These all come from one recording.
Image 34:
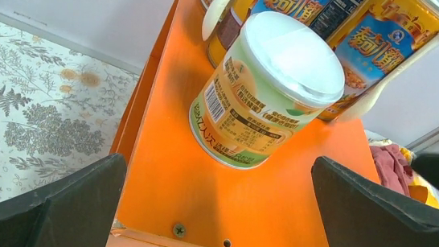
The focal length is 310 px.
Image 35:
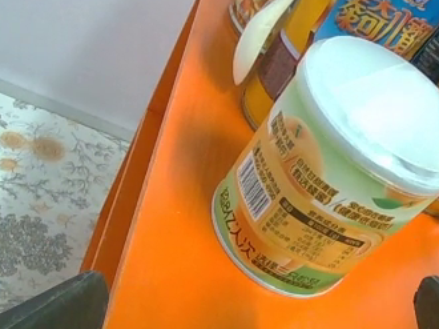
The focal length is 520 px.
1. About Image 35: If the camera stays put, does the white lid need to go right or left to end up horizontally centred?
left
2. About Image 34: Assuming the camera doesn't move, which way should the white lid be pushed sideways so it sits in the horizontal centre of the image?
left
